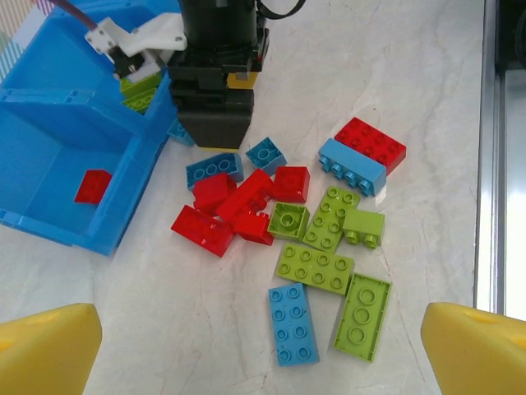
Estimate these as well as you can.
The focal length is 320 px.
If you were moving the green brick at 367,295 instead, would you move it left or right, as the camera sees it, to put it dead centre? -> left
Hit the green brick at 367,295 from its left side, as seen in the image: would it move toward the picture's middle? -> no
